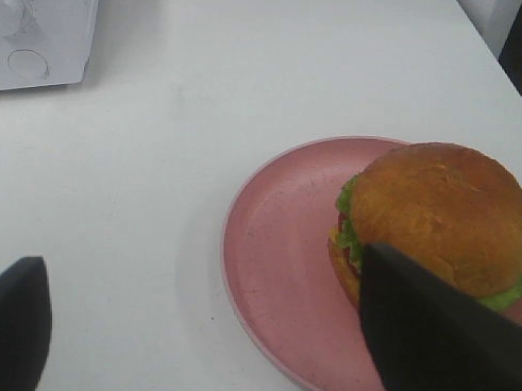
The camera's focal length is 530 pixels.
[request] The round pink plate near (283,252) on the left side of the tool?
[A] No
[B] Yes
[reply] [A] No
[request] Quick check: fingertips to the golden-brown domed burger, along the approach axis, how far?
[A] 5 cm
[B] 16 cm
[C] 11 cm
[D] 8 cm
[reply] [B] 16 cm
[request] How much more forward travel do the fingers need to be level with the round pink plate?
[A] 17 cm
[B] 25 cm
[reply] [B] 25 cm
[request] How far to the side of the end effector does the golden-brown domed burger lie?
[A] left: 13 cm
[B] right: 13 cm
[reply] [B] right: 13 cm
